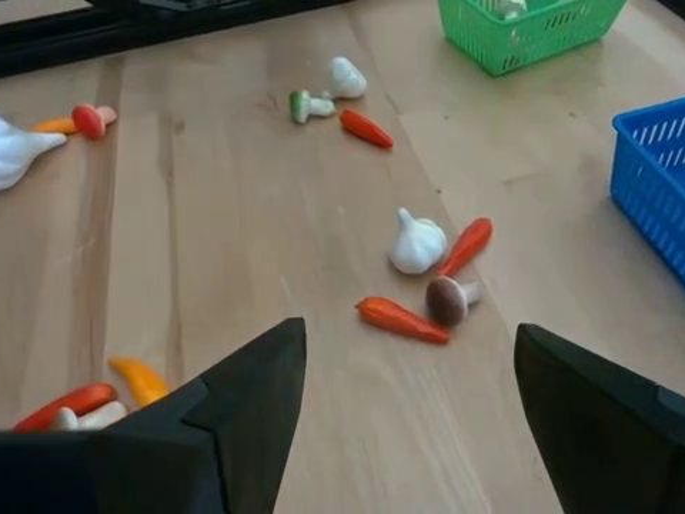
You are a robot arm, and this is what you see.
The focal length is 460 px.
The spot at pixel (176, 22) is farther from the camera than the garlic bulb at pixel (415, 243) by 22 centimetres.
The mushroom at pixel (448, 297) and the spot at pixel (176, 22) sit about 43 centimetres from each other.
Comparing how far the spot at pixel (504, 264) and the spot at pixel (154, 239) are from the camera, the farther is the spot at pixel (154, 239).
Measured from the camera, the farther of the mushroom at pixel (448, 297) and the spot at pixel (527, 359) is the mushroom at pixel (448, 297).
